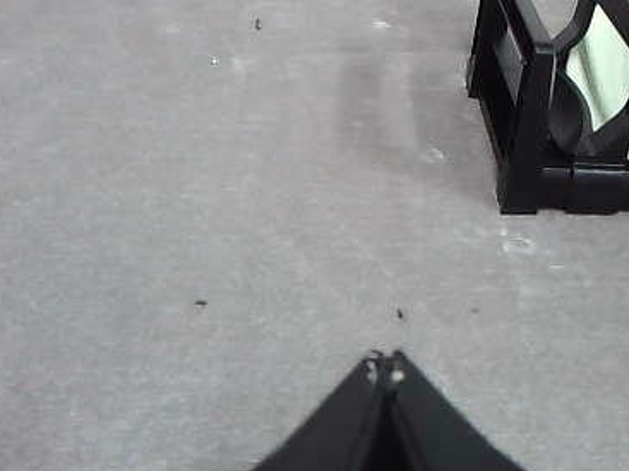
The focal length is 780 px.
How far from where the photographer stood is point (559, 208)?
33.5 cm

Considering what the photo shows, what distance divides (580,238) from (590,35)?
0.13 meters

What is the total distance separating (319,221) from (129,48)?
0.18 meters

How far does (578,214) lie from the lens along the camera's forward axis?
1.090 ft

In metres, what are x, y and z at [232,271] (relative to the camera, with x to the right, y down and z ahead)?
(-0.031, 0.014, 0.297)

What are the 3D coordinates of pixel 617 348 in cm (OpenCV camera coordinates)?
(10.8, 4.0, 27.0)

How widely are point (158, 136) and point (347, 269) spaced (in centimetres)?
12.4

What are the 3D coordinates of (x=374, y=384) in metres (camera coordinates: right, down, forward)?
(0.009, 0.022, 0.115)

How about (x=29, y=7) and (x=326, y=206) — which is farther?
(x=29, y=7)

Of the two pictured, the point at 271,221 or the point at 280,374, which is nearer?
the point at 280,374

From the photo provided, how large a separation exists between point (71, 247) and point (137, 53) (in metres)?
0.16

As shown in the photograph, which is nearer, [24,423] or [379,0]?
[24,423]

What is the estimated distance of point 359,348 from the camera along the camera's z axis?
0.27m

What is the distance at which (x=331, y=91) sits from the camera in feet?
1.34

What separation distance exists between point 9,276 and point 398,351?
143mm

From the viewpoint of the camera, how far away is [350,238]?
1.031 ft

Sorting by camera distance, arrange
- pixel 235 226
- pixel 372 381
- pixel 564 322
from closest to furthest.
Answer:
pixel 372 381 < pixel 564 322 < pixel 235 226

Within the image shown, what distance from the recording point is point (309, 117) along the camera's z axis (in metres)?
0.39

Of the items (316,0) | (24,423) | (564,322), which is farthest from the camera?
(316,0)

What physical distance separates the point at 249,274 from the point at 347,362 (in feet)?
0.18

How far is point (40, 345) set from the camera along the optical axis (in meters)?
0.27

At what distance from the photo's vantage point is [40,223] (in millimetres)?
316

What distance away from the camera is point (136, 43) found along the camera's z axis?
442 mm
